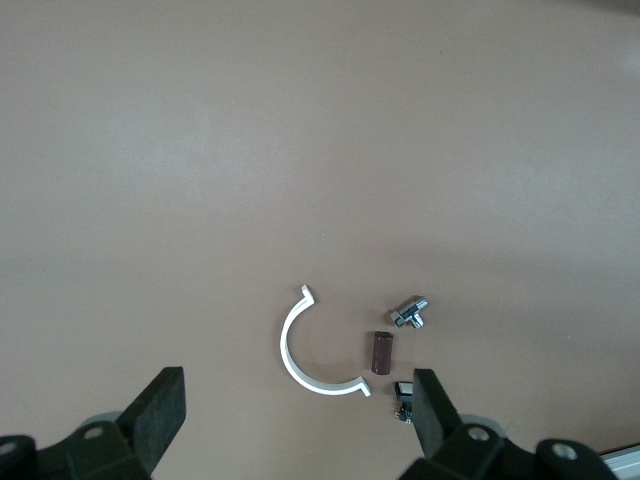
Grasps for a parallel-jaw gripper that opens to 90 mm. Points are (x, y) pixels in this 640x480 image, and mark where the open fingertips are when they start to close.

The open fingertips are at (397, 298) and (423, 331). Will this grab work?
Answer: Yes

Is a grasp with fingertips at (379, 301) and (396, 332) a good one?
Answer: No

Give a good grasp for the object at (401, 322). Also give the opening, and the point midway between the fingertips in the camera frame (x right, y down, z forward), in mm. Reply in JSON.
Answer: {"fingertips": [[402, 299], [419, 329]], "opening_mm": 57, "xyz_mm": [138, 110, 607]}

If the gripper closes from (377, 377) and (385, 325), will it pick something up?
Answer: Yes

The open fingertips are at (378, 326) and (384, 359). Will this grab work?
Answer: No

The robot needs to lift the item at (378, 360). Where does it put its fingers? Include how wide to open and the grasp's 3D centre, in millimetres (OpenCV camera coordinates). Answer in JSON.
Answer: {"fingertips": [[365, 350], [395, 352]], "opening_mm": 47, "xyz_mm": [91, 169, 612]}

